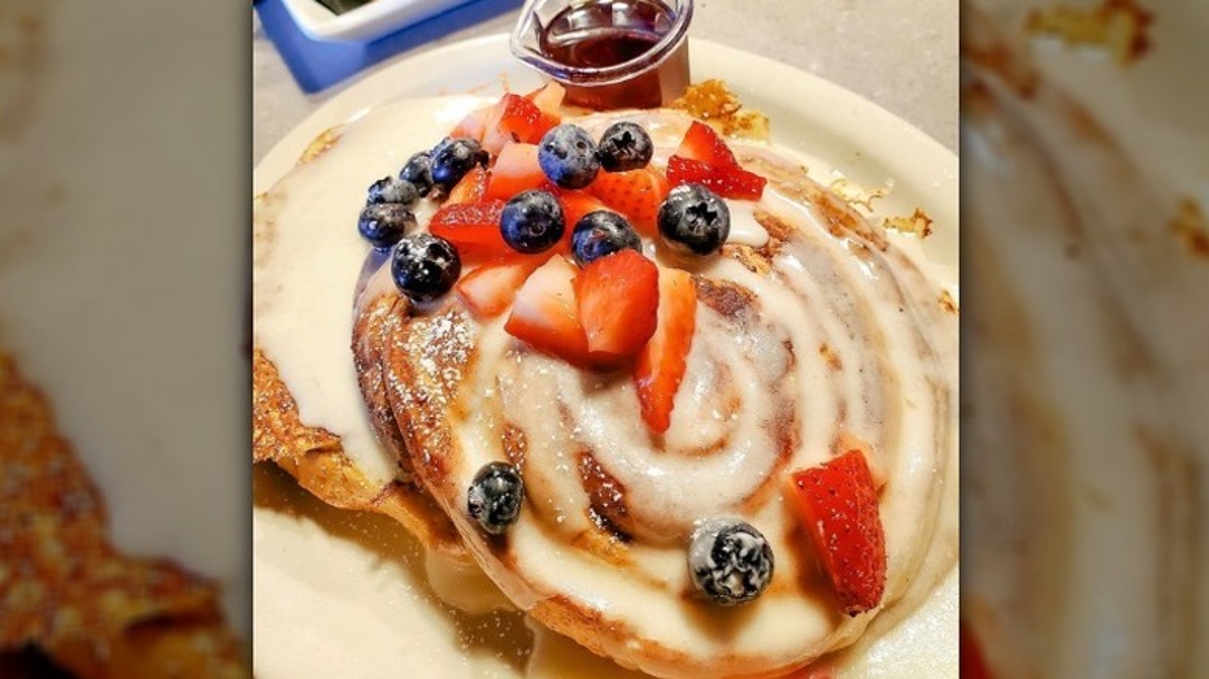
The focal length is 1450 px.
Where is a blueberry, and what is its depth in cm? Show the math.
Position in the image: (730, 561)
Opposite edges: (699, 526), (758, 596)
Apparent size = sqrt((758 - 699)**2 + (596 - 526)**2) = 92 px
True size ~ 1.6 cm
Depth = focal length * true size / apparent size = 1450 * 1.6 / 92 = 25.2 cm
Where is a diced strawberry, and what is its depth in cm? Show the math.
Position in the image: (845, 527)
Opposite edges: (828, 461), (867, 610)
Apparent size = sqrt((867 - 828)**2 + (610 - 461)**2) = 154 px
True size ~ 2.8 cm
Depth = focal length * true size / apparent size = 1450 * 2.8 / 154 = 26.4 cm
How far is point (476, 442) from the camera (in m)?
0.282
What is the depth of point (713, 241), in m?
0.289
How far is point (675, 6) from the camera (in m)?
0.384
